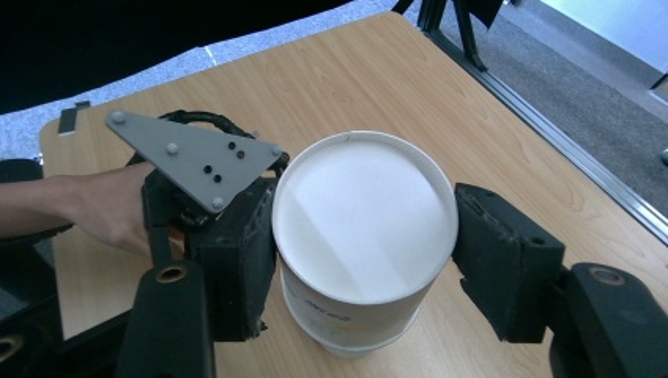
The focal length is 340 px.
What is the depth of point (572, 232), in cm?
39.1
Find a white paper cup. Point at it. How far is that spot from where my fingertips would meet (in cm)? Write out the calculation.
Where the fingertips would meet: at (360, 208), depth: about 11.2 cm
White paper cup: at (364, 214), depth: about 9.2 cm
Forward = object depth - fingertip depth = 9.2 - 11.2 = -2.0 cm
Right of the fingertips: about 0.0 cm
Down from the fingertips: about 0.1 cm
Total distance = sqrt(forward^2 + right^2 + down^2) = sqrt((-2.0)^2 + 0.0^2 + 0.1^2) = 2.0 cm
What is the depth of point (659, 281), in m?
0.361
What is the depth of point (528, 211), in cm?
40.4
